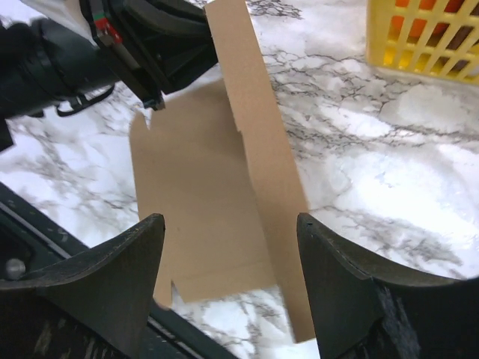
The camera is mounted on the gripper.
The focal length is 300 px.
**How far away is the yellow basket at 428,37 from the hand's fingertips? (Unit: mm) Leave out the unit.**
206

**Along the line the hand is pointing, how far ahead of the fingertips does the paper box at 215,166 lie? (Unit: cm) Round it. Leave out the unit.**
16

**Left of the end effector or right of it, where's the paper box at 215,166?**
left

